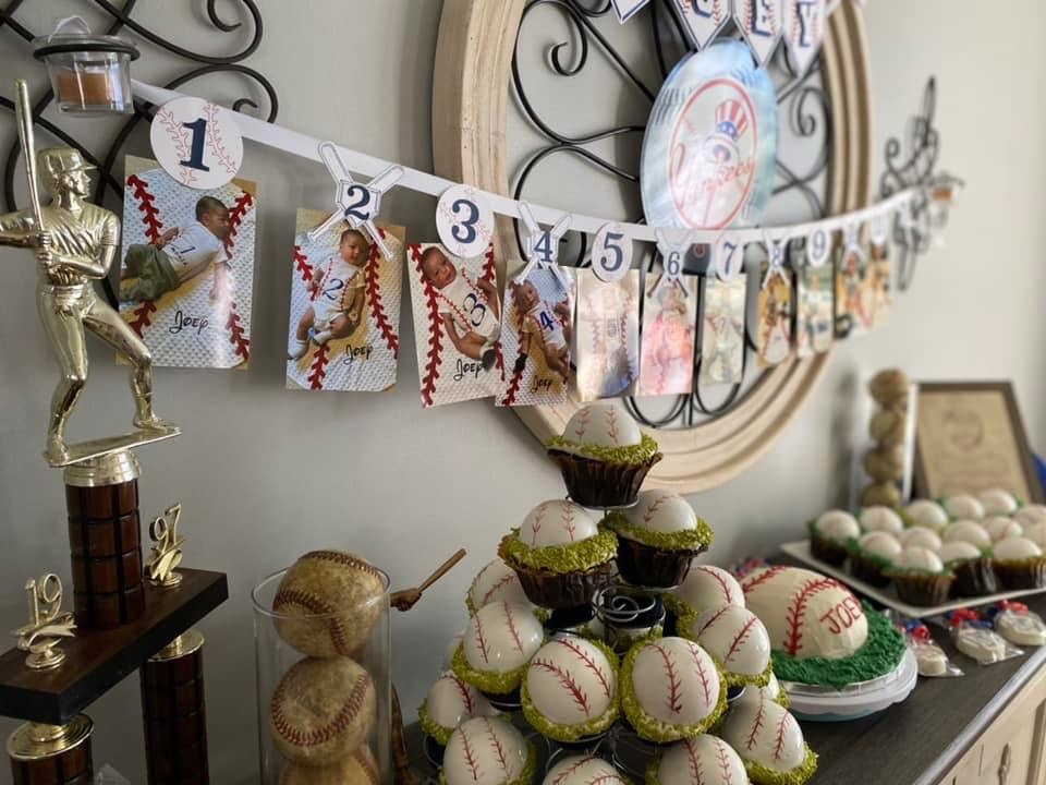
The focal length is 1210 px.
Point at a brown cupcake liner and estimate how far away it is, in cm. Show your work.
Location: (601, 480)
Edges: (562, 474), (641, 484)
Size in the image = √((641 − 562)² + (484 − 474)²) = 80 px
Real size ≈ 6.3 cm
Distance = focal length × real size ÷ size in the image = 1210 × 6.3 ÷ 80 = 95.3 cm
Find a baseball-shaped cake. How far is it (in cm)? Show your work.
Location: (805, 612)
Edges: (743, 580), (864, 641)
Size in the image = √((864 − 743)² + (641 − 580)²) = 136 px
Real size ≈ 13.2 cm
Distance = focal length × real size ÷ size in the image = 1210 × 13.2 ÷ 136 = 117.4 cm
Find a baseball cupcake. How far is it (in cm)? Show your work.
Location: (560, 555)
Edges: (509, 532), (612, 578)
Size in the image = √((612 − 509)² + (578 − 532)²) = 113 px
Real size ≈ 8.7 cm
Distance = focal length × real size ÷ size in the image = 1210 × 8.7 ÷ 113 = 93.2 cm
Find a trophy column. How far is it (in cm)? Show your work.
Location: (106, 540)
Edges: (101, 457), (108, 627)
Size in the image = √((108 − 101)² + (627 − 457)²) = 170 px
Real size ≈ 11.5 cm
Distance = focal length × real size ÷ size in the image = 1210 × 11.5 ÷ 170 = 81.9 cm
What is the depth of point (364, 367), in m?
1.01
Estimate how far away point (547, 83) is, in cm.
114.8
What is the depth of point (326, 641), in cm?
89.4
